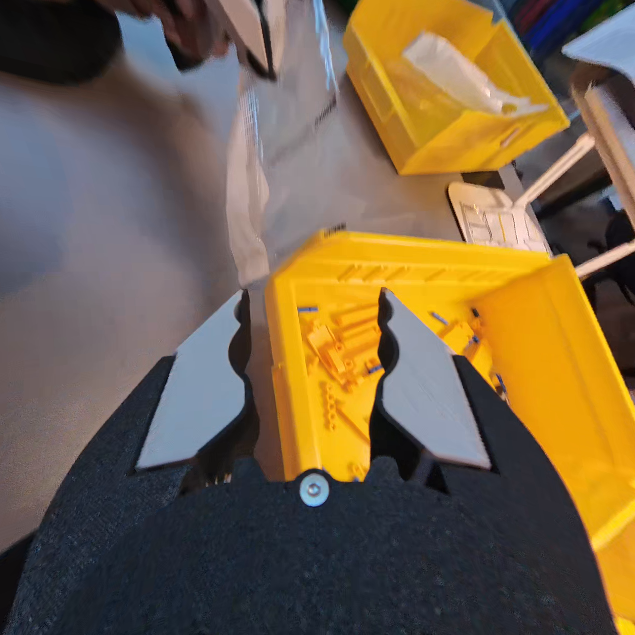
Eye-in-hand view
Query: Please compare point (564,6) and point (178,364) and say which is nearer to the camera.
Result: Point (178,364).
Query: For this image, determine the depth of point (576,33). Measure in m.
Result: 3.50 meters.
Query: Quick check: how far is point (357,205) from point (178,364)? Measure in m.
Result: 0.29 meters.
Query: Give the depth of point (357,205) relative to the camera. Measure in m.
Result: 0.32 meters.
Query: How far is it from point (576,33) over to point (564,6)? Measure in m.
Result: 0.72 meters.
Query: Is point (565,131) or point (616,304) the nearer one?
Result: Point (616,304).
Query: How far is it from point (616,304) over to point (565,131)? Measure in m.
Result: 2.20 meters.
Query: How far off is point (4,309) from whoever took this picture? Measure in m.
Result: 0.17 meters.
